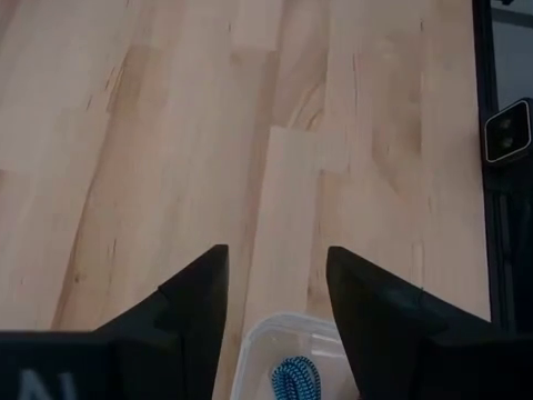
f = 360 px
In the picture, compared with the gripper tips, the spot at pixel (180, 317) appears lower.
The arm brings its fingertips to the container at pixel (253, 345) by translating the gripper 8 mm left, 136 mm down and 120 mm forward.
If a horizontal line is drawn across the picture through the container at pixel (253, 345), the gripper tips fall above it.
